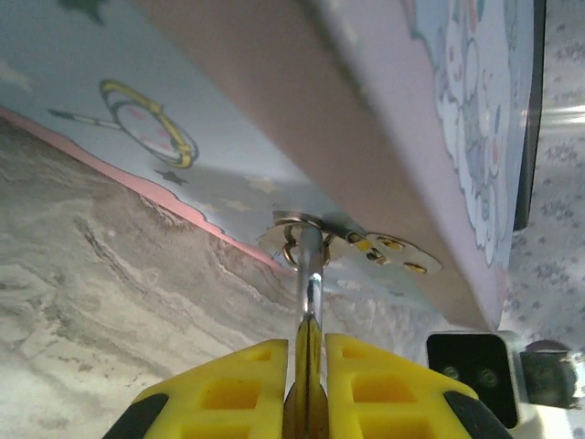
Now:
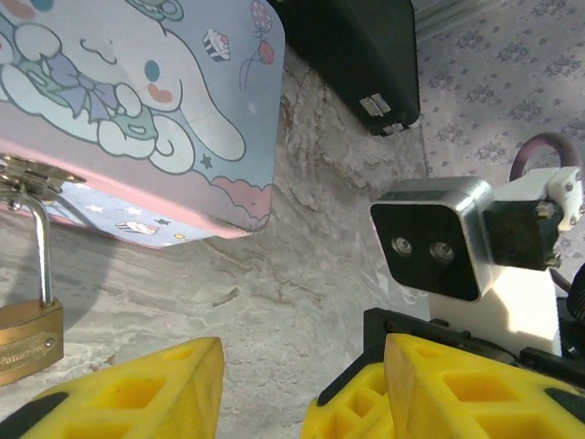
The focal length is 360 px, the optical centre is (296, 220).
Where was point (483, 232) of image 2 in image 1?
moved
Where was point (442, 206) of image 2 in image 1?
moved
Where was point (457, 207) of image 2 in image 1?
moved
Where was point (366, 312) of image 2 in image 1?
moved
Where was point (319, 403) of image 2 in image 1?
moved
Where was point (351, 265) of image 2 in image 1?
hidden
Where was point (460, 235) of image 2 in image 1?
moved
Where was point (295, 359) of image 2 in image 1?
out of view
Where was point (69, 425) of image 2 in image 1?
on the gripper
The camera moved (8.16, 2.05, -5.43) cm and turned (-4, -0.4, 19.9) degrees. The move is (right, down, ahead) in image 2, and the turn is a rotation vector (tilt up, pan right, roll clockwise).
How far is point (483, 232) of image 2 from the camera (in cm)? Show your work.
Match in image 1: it moved, so can't triangulate
Depth ≈ 12.2 cm
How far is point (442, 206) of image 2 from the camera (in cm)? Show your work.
Match in image 1: it moved, so can't triangulate
Depth ≈ 12.0 cm
